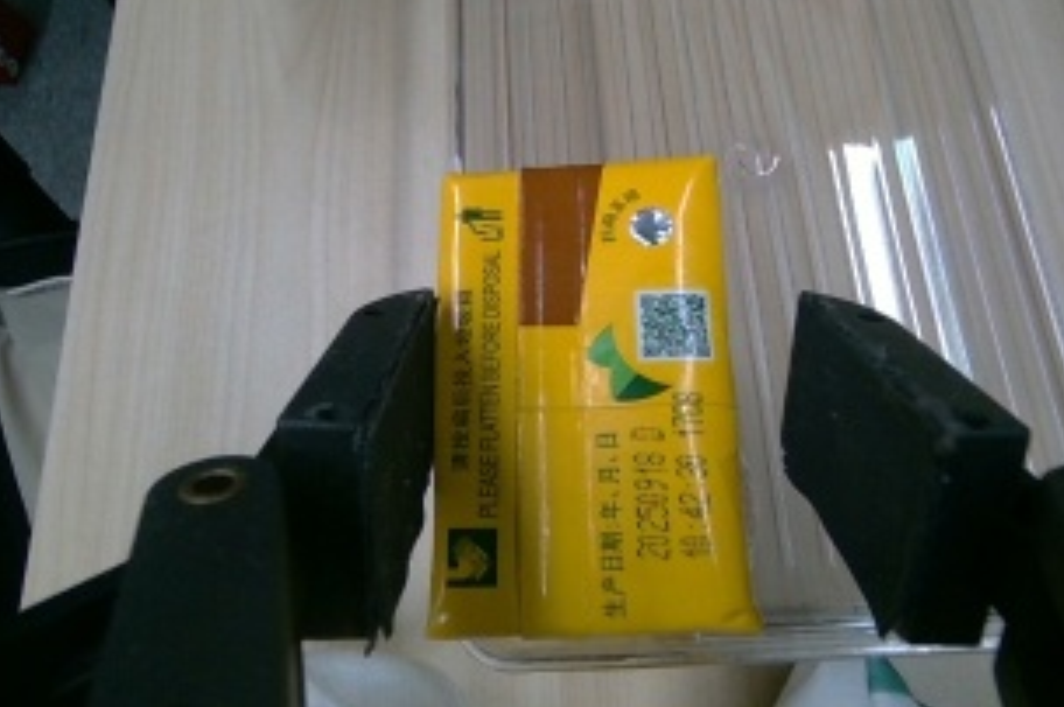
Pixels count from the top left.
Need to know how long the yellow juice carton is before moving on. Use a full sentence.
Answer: Physically, the yellow juice carton is about 6.2 cm in length.
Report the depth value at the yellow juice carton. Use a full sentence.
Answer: The range from the camera to the yellow juice carton is 9.5 cm.
